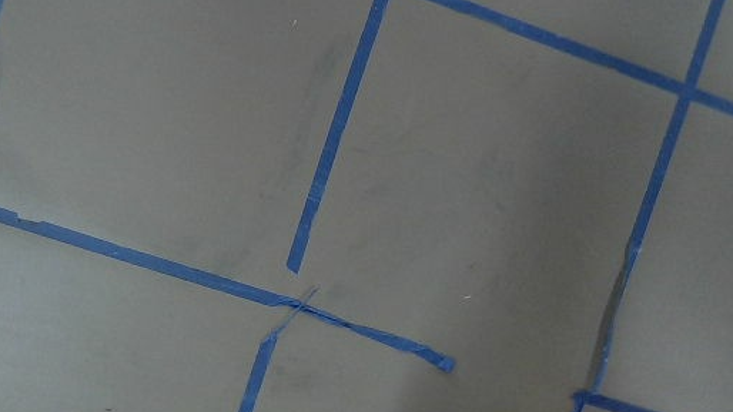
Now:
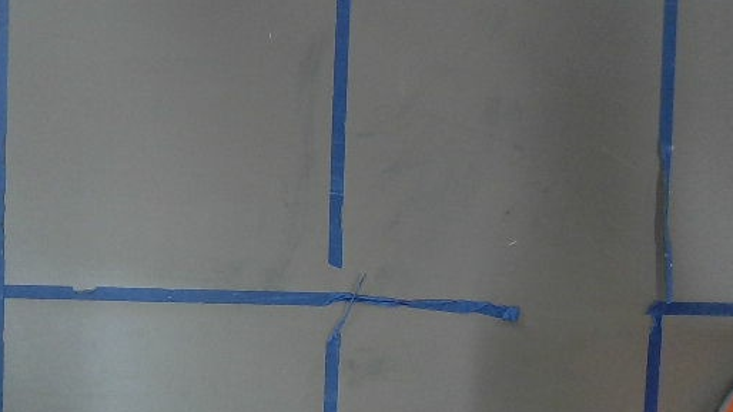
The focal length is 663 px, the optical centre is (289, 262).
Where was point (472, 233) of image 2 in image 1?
[433, 276]
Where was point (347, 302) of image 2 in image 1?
[293, 309]
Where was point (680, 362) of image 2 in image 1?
out of view
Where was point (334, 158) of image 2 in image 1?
[322, 164]
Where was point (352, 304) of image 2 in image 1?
[298, 312]
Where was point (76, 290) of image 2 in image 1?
[20, 217]
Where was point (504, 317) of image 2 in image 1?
[439, 365]
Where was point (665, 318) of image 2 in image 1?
[586, 407]
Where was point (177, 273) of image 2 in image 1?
[131, 231]
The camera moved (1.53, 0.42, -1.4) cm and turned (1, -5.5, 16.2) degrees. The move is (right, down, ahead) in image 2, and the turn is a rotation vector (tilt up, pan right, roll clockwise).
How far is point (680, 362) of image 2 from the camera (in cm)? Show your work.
Match in image 1: out of view, so can't triangulate
Estimated depth ≈ 48.8 cm
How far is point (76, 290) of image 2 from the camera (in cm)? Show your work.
Match in image 1: (20, 217)
Lens distortion: small
With the camera's turn undone = (20, 217) rotated by (-1, 5.5, -16.2) degrees = (91, 295)
Shift in x = 91 − 76 = 15 px
Pixels from centre = 91 − 289 = -198 px
Depth = (focal length × move right − pixels from centre × move ahead) ÷ shift = (663 × 1.53 − (-198) × (-1.4)) ÷ 15 = (1014.39 − 277.2) ÷ 15 = 737.19 ÷ 15 = 49.1 cm
